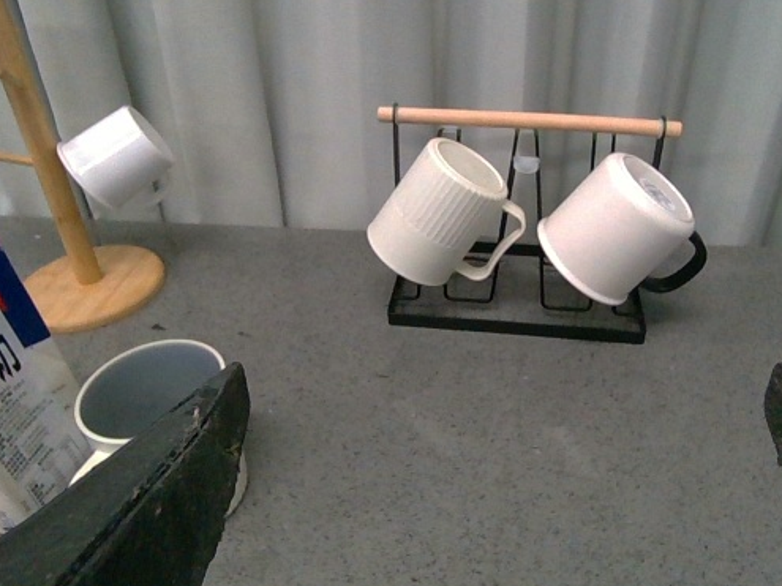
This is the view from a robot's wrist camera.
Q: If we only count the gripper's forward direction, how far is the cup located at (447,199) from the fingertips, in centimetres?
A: 34.9
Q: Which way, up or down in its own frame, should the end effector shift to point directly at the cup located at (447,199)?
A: down
